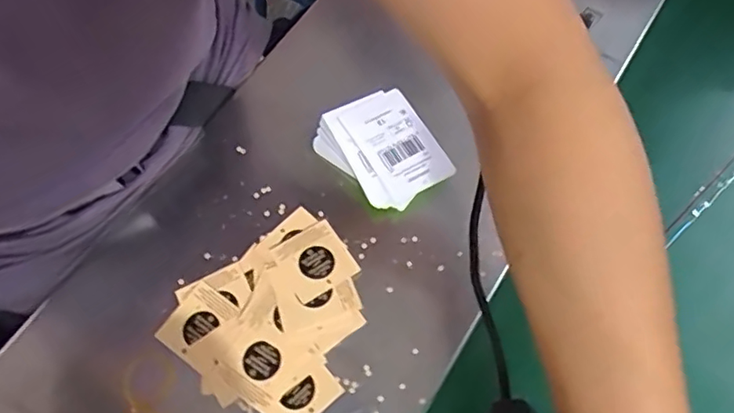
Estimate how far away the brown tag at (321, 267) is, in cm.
36.6
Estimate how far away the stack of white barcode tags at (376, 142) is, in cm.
39.4
